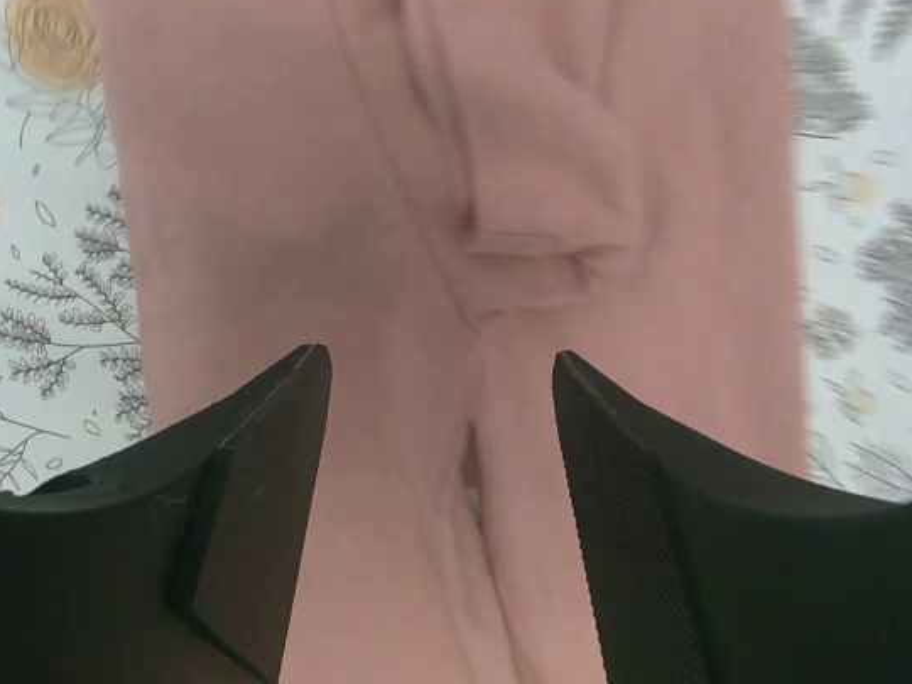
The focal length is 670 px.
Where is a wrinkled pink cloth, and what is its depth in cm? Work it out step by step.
Location: (451, 125)
Edge pixels: (139, 288), (795, 255)
Span in the image = sqrt((795 - 139)**2 + (288 - 255)**2) = 657 px
Actual span ~ 22.0 cm
Depth = focal length * actual span / span in the image = 670 * 22.0 / 657 = 22.4 cm
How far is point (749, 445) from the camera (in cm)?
22.5
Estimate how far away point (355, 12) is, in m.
0.209
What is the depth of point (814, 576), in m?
0.049
